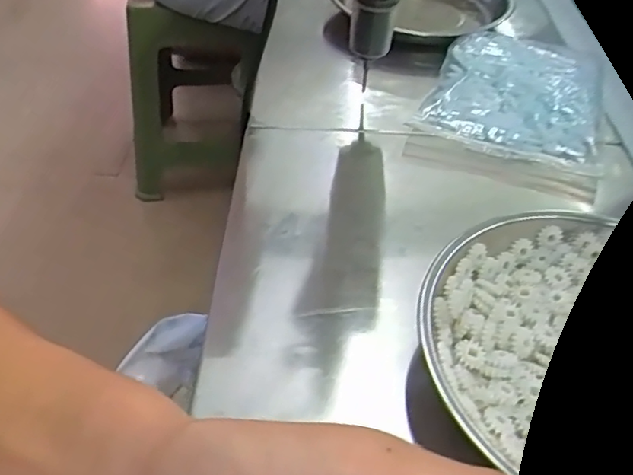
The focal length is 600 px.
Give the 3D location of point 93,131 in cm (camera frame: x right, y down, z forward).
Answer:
(-56.6, -26.9, 151.1)

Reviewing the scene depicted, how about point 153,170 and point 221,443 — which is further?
point 153,170

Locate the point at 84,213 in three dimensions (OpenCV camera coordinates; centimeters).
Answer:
(-59.8, -6.2, 153.2)

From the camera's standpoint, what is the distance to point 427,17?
2.245 ft

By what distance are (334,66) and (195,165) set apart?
80.7 centimetres

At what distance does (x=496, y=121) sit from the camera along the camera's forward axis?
469 millimetres

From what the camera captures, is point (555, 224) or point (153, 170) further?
point (153, 170)

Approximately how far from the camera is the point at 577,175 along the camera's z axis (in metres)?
0.434

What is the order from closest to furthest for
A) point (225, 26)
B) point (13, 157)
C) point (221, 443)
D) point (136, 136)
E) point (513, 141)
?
1. point (221, 443)
2. point (513, 141)
3. point (225, 26)
4. point (136, 136)
5. point (13, 157)

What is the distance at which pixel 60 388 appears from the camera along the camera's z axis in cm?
18.5

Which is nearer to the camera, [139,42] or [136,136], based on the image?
[139,42]

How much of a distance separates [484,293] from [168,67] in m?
1.445

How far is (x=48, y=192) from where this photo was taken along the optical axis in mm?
1562

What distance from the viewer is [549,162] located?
0.443 metres

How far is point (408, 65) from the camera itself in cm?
57.1

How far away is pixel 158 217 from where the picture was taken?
1.490 m

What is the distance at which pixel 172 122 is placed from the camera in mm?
1658

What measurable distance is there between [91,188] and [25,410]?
4.672ft

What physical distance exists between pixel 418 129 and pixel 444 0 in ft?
0.911

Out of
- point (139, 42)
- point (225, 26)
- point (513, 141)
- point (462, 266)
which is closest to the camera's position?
point (462, 266)

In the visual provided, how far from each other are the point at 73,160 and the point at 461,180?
1317 mm

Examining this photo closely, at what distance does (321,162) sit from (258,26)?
27.34 inches

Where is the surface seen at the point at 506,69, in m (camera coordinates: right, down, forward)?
(0.162, -0.143, 0.508)
